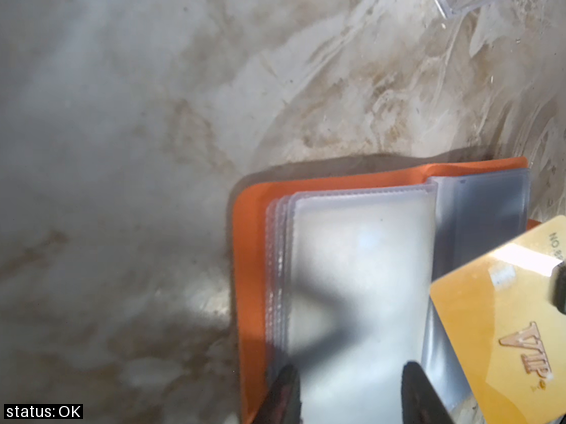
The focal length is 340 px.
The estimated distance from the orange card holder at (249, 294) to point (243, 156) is 3.4 cm.
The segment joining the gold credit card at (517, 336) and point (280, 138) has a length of 11.3 cm.
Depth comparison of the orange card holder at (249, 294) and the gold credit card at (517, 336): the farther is the gold credit card.
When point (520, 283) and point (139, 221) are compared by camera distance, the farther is point (520, 283).
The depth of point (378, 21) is 10.2 cm.
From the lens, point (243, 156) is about 9.1 cm away.
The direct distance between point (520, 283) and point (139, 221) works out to 12.4 cm.
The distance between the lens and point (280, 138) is 9.4 cm.
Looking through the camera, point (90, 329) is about 8.3 cm away.
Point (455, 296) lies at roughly 11.6 cm from the camera.
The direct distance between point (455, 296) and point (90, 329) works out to 10.7 cm.
